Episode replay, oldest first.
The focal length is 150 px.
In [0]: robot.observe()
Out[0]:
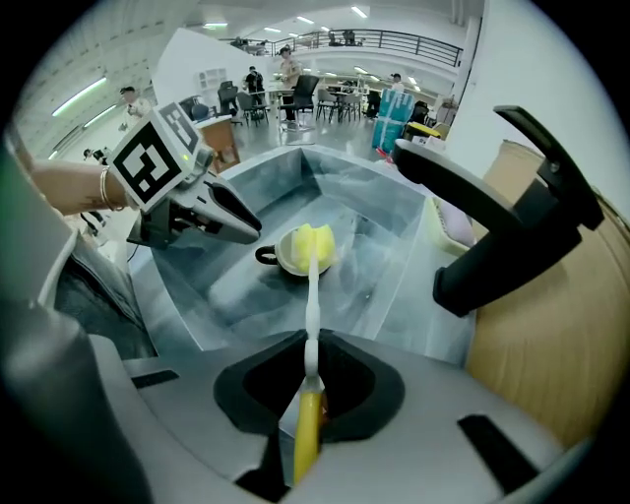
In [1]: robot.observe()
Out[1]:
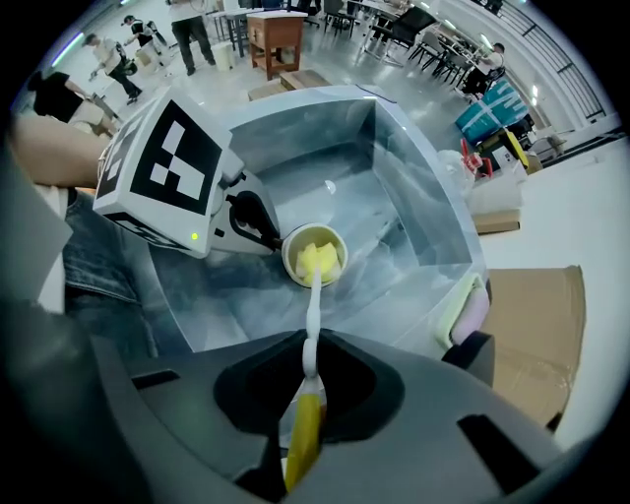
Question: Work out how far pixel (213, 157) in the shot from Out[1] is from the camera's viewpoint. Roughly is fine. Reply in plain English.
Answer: The camera is 8 cm from pixel (213, 157) in the shot from Out[1].

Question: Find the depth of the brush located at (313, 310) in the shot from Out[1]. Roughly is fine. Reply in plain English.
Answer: Maybe 11 cm.

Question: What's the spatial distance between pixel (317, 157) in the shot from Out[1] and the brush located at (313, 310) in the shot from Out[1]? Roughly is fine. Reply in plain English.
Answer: Roughly 30 cm in a straight line.

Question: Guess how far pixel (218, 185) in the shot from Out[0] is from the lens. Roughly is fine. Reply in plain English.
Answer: It's roughly 17 cm from the lens.

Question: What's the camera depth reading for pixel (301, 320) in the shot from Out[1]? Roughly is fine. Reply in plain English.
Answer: That's 27 cm.

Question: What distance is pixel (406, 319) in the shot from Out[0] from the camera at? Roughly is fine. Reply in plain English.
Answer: 13 cm or so.

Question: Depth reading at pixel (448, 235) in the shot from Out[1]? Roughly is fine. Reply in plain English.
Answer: Roughly 21 cm.

